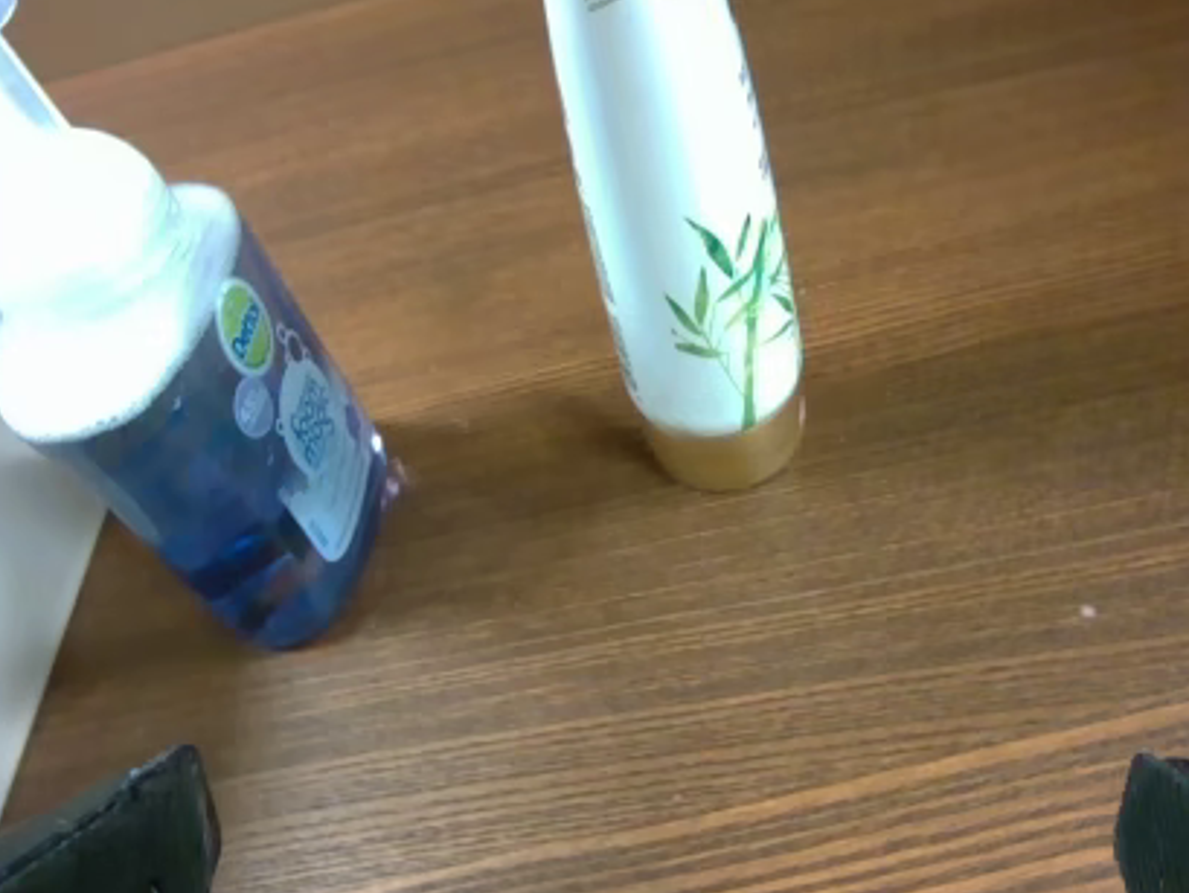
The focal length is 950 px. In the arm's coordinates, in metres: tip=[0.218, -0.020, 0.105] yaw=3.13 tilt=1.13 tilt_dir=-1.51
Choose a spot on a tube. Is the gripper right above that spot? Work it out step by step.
Tube: at (687, 251)
Where the gripper would land: below the picture
Offset right in the picture ≈ -0.007 m
Offset up in the picture ≈ 0.131 m
Picture right, in the arm's axes = (cos(yaw), sin(yaw)) = (cos(3.13), sin(3.13)) = (-1.000, 0.012)
Picture up, in the arm's axes = (-sin(yaw), cos(yaw)) = (-0.012, -1.000)
Move = offset right × picture right + offset up × picture up = -0.007 × (-1.000, 0.012) + 0.131 × (-0.012, -1.000) = (0.005, -0.131) m
New position = tip + move = (0.218, -0.020) + (0.005, -0.131) = (0.223, -0.151) m
Distance to move = √(0.005² + (-0.131)²) = 0.131 m
Lined up (within 0.02 m)? 0.131 ≥ 0.02, so no
